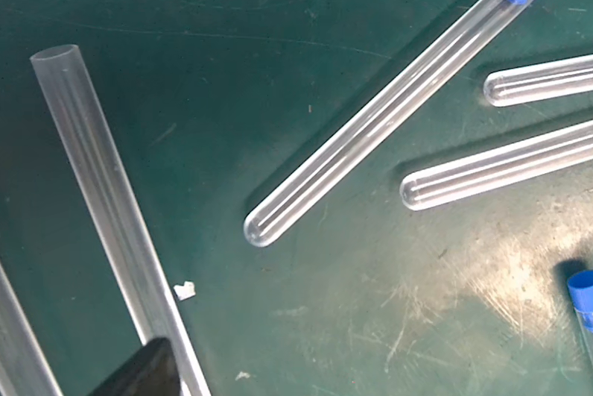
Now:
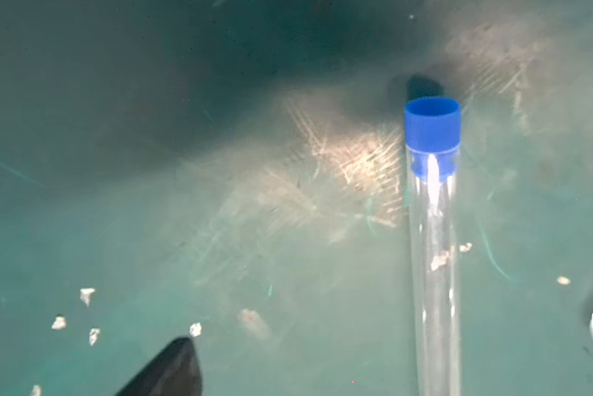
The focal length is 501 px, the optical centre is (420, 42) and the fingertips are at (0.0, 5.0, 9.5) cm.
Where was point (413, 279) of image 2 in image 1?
out of view
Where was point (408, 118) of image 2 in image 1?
[572, 291]
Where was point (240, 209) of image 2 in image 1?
[480, 386]
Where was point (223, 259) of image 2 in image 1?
out of view
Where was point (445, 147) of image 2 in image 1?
out of view
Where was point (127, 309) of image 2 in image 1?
out of view
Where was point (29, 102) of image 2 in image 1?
[349, 349]
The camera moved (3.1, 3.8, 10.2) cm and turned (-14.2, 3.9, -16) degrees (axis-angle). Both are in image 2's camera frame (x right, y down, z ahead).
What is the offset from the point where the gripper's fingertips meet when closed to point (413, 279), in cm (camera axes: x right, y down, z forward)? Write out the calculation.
In image 1: out of view, so can't triangulate
Depth by eye ~ 16.2 cm
Right of the camera ~ -0.2 cm
Down from the camera ~ 7.1 cm
Offset = (right, down, depth) - fingertips = (-0.2, 7.1, 16.2) - (0.0, 5.0, 9.5) = (-0.2, 2.1, 6.7) cm
If I closed now, would that point be between the fingertips? no
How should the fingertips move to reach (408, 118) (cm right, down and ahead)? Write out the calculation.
In image 1: (572, 291)
Lens distortion: small, but non-square pixels can throw off triangulation
Depth by eye ~ 14.0 cm
Right of the camera = (x - centre x) * depth / focal length = (408 - 420) * 14.0 / 501 = -0.3 cm
Down from the camera = (y - centre y) * depth / focal length = (118 - 42) * 14.0 / 501 = 2.1 cm
Offset = (right, down, depth) - fingertips = (-0.3, 2.1, 14.0) - (0.0, 5.0, 9.5) = (-0.3, -2.9, 4.5) cm
If I closed now, would that point be between the fingertips? no
